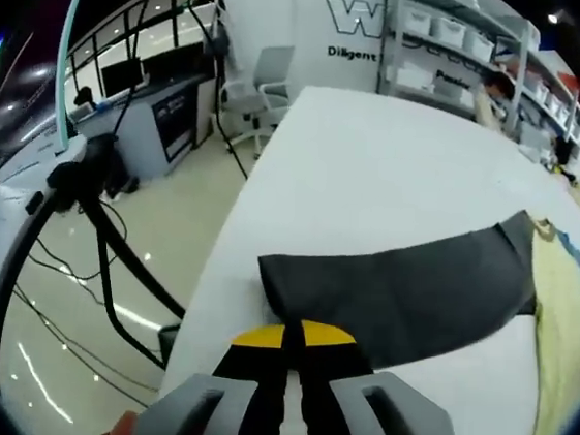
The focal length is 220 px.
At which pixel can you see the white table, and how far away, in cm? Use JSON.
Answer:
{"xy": [392, 151], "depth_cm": 35.0}

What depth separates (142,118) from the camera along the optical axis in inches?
50.16

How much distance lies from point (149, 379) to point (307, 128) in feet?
3.765

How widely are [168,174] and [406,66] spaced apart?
239.6 centimetres

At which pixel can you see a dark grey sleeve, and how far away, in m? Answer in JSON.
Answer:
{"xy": [403, 290], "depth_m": 0.151}

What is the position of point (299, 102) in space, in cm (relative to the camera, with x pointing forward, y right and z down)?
(56.2, 2.5, -32.5)

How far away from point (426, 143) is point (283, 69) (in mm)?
1604

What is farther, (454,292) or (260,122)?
(260,122)

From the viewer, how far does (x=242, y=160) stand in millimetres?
1779

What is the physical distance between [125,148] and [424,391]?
2.147 meters

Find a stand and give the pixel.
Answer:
(92,184)

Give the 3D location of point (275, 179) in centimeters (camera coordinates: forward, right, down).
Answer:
(28.1, -1.9, -4.9)

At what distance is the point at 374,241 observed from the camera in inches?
8.06

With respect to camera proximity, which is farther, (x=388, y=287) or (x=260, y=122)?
(x=260, y=122)

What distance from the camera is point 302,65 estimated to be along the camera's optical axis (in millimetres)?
1955

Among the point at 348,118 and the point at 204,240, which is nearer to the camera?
the point at 348,118

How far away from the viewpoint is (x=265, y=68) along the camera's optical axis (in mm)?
1647

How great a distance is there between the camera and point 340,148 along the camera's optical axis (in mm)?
347

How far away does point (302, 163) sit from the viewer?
1.010 ft

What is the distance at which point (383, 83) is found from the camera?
5.885 feet

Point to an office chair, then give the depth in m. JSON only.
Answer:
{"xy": [267, 74], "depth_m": 1.654}
